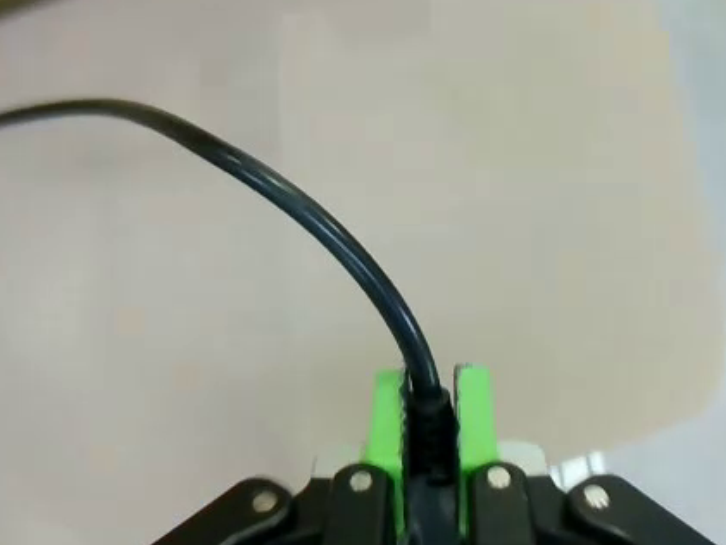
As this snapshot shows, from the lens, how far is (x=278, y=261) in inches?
15.65

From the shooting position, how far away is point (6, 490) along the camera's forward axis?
389 mm

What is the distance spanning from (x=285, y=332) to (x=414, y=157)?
14.0cm

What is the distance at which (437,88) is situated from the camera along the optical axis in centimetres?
40.1

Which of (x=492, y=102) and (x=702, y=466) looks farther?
(x=702, y=466)

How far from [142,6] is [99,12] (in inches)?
1.29

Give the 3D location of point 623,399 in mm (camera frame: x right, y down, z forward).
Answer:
(182, 92, 410)

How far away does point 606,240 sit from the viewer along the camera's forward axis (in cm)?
40.8

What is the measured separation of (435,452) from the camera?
0.137 meters

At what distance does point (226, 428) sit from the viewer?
0.397m

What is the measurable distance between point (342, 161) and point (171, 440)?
0.216m

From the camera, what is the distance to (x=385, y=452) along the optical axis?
119 millimetres

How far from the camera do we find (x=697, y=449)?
1358 mm

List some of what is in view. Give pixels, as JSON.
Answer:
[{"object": "thin black cable", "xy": [126, 112]}]

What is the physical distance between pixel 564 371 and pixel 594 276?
68mm

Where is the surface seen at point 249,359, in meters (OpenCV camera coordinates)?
(-0.074, 0.056, 0.397)

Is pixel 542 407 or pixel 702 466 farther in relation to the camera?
pixel 702 466
